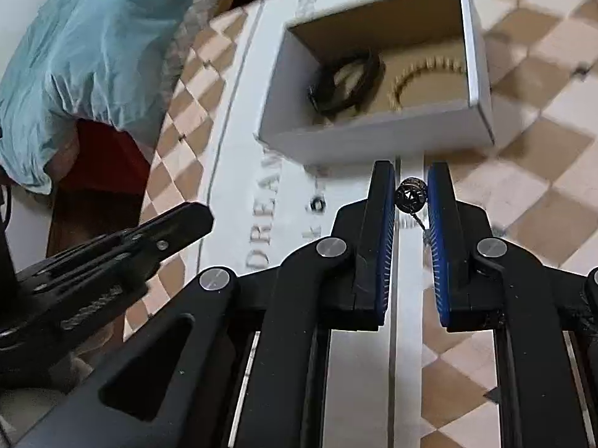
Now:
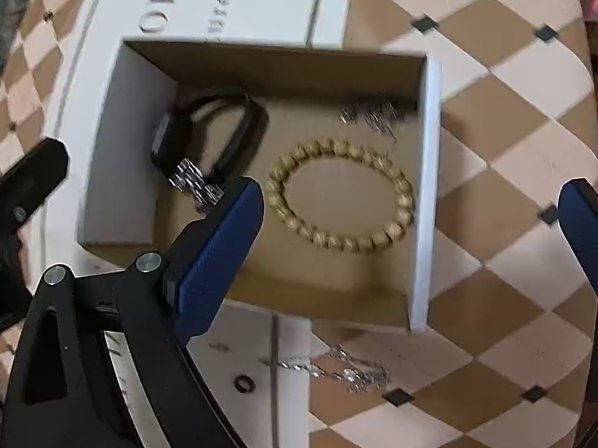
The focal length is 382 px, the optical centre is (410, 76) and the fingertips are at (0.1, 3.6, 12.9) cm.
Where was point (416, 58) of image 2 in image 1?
out of view
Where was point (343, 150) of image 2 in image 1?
[433, 63]
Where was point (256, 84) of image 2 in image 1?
[374, 44]
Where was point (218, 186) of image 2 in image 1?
[355, 105]
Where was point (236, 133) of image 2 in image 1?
[365, 70]
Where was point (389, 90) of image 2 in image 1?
[453, 22]
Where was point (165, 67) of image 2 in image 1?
[314, 49]
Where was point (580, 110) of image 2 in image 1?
[586, 7]
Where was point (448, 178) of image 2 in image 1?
[502, 67]
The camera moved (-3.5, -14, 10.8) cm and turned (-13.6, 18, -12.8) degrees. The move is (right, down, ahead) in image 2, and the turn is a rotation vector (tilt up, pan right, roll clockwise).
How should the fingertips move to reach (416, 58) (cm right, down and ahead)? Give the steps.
Match in image 1: out of view, so can't triangulate
Depth by eye ≈ 17.3 cm
Right of the camera = (x - centre x) · depth / focal length = (416 - 410) · 17.3 / 382 = 0.3 cm
Down from the camera = (y - centre y) · depth / focal length = (58 - 76) · 17.3 / 382 = -0.8 cm
Offset = (right, down, depth) - fingertips = (0.3, -0.8, 17.3) - (0.1, 3.6, 12.9) = (0.2, -4.4, 4.4) cm
Would closing now pinch that exact spot? no
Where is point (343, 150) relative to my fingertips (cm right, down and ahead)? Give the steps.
Match in image 1: (433, 63)
Lens distortion: small
Without the rotation = (433, 63) rotated by (13.6, -18, 12.8) degrees = (323, -40)
Parallax in y = -40 - 150 = -190 px
Pixels from centre = -40 - 76 = -116 px
Depth = (focal length · move down - pixels from centre · move ahead) / parallax = (382 · (-14) - (-116) · 10.8) / (-190) = (-5348 - (-1252.8)) / (-190) = -4095.2 / (-190) = 21.6 cm
Right of the camera ≈ -3.9 cm
Down from the camera ≈ 4.3 cm
Offset = (right, down, depth) - fingertips = (-3.9, 4.3, 21.6) - (0.1, 3.6, 12.9) = (-4.0, 0.7, 8.7) cm
Would closing now pinch that exact spot? no
